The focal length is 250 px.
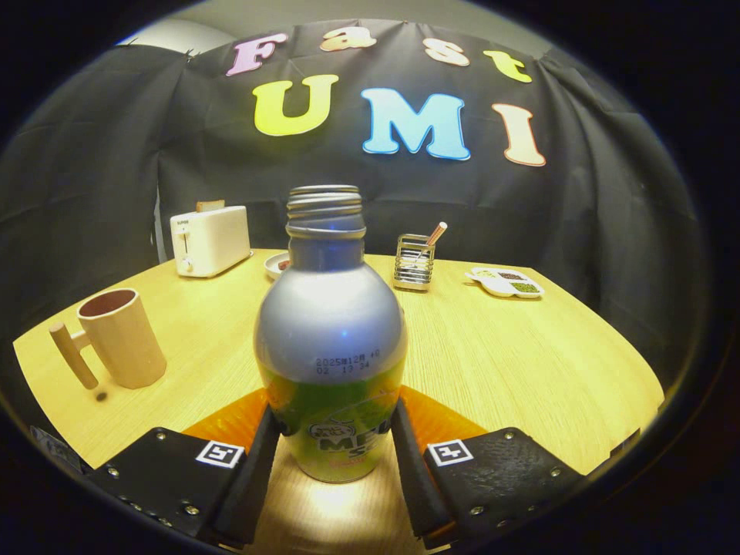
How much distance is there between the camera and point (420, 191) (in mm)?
705

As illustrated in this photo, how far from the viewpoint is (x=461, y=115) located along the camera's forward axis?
1.957ft

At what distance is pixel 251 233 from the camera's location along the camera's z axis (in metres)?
0.827

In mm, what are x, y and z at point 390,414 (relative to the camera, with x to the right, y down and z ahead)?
(12, 76, 106)

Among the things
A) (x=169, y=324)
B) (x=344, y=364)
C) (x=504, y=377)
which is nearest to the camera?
(x=344, y=364)

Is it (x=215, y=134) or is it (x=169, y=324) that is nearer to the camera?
(x=169, y=324)

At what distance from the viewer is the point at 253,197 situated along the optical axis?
2.552 ft

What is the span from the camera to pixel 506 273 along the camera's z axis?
21.95 inches

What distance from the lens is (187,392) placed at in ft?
0.617

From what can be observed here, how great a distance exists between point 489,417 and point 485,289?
34.6 centimetres

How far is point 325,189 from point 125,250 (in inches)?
46.33

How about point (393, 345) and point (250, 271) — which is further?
point (250, 271)

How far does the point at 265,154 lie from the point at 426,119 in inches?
21.53

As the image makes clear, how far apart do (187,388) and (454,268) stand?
0.608 m

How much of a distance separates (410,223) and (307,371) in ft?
2.352

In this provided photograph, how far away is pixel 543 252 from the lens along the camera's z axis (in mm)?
704

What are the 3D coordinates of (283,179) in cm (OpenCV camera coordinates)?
(-27.6, -37.6, 74.5)

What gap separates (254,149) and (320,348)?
3.014 ft

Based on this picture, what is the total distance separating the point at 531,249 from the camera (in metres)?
0.709

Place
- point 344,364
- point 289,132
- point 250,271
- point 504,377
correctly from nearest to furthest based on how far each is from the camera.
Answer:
point 344,364, point 504,377, point 250,271, point 289,132

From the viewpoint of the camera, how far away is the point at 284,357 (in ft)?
0.256

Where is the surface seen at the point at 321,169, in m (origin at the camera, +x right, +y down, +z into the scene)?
(-0.141, -0.391, 0.720)

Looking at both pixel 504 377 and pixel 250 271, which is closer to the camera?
pixel 504 377
